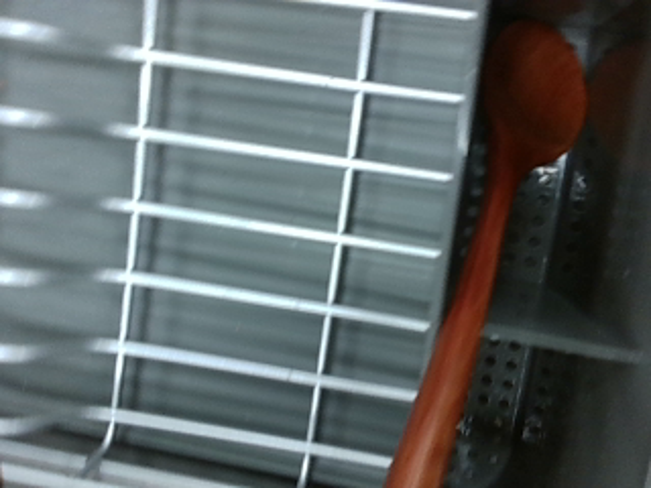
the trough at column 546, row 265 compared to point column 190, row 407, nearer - the trough at column 546, row 265
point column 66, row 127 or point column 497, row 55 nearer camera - point column 497, row 55
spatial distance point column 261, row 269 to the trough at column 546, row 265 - 11.7 centimeters
